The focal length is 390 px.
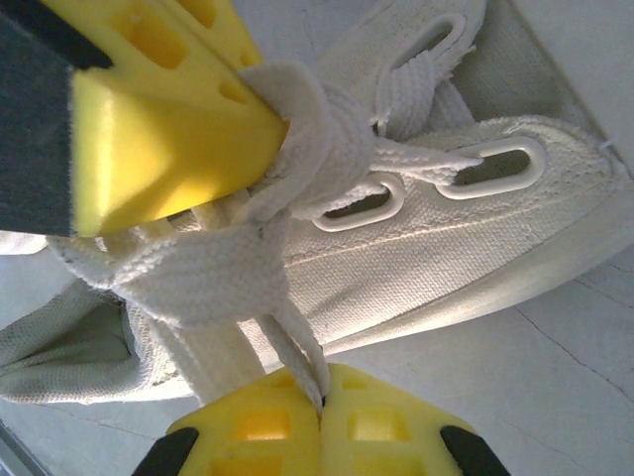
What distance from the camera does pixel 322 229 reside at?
0.328 ft

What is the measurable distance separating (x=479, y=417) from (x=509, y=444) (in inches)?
0.52

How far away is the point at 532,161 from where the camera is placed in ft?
0.284

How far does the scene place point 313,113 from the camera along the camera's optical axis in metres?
0.067

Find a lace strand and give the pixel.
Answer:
[297,347]

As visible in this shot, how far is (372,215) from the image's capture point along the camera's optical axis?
9.6 cm

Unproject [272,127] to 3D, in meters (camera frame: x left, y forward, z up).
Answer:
(0.008, 0.074, 0.021)

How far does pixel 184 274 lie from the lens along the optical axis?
0.207 ft

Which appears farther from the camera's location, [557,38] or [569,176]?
[557,38]

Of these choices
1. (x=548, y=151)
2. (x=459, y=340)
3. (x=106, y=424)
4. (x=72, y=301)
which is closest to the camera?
(x=548, y=151)

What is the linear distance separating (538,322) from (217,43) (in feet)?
0.451

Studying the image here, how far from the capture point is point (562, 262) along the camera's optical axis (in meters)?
0.100

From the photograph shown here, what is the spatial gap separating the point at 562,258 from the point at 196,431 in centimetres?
9.4

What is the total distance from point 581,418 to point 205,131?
155 mm

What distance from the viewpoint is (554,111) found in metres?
0.133

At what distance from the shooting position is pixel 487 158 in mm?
92

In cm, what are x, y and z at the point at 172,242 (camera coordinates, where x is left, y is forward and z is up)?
(2.2, 6.1, 0.0)

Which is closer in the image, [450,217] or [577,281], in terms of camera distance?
[450,217]
